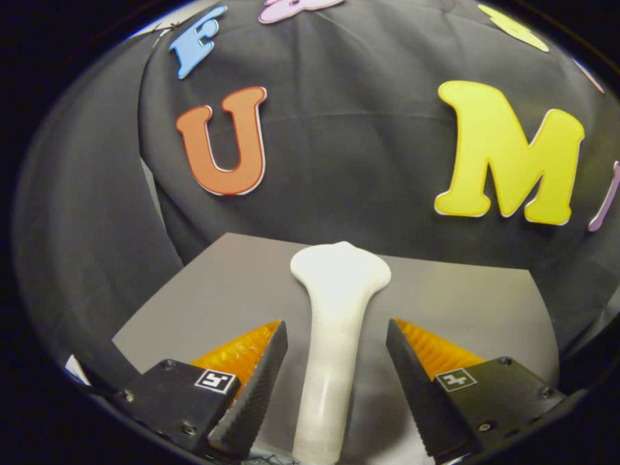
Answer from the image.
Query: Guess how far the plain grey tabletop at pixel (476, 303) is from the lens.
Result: 155mm
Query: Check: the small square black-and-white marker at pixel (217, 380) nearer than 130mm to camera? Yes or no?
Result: yes
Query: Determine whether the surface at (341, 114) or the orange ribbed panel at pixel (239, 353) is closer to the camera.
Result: the orange ribbed panel at pixel (239, 353)
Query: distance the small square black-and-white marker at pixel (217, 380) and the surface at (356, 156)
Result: 396mm
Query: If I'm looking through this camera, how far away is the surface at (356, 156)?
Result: 365mm
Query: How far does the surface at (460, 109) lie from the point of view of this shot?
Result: 248mm
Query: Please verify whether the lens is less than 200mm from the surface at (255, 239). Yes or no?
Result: no
